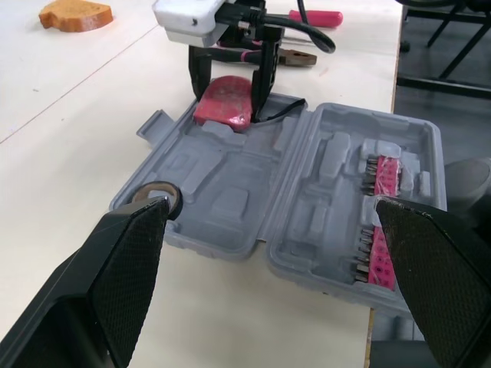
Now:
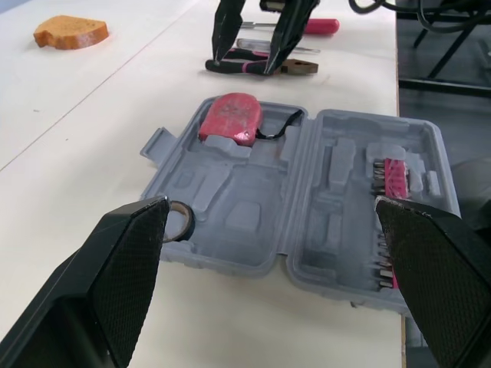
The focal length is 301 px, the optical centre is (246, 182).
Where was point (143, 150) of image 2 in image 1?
[139, 130]
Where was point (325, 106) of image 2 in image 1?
[324, 99]
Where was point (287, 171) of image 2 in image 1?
[279, 160]
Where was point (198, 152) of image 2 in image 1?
[195, 136]
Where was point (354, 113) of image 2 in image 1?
[353, 107]
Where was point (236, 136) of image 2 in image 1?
[231, 120]
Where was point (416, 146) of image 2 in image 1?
[414, 145]
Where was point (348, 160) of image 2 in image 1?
[342, 154]
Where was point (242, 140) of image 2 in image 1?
[237, 125]
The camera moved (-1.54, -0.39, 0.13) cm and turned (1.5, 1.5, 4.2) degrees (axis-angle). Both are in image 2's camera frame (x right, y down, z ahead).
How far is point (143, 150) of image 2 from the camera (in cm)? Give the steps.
Same point in image 1: (139, 130)
Lens distortion: small
Corrected for the turn = (139, 130) rotated by (-1.5, -1.5, -4.2) degrees = (127, 146)
Shift in x = 127 - 143 = -16 px
Pixels from centre = 127 - 246 = -119 px
Depth = (focal length * move right - pixels from centre * move ahead) / shift = (301 * (-1.54) - (-119) * 0.13) / (-16) = (-463.54 - (-15.47)) / (-16) = -448.07 / (-16) = 28.0 cm
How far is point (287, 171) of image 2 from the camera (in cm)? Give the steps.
Same point in image 1: (279, 160)
Lens distortion: small
Corrected for the turn = (279, 160) rotated by (-1.5, -1.5, -4.2) degrees = (270, 166)
Shift in x = 270 - 287 = -17 px
Pixels from centre = 270 - 246 = 24 px
Depth = (focal length * move right - pixels from centre * move ahead) / shift = (301 * (-1.54) - 24 * 0.13) / (-17) = (-463.54 - 3.12) / (-17) = -466.66 / (-17) = 27.5 cm
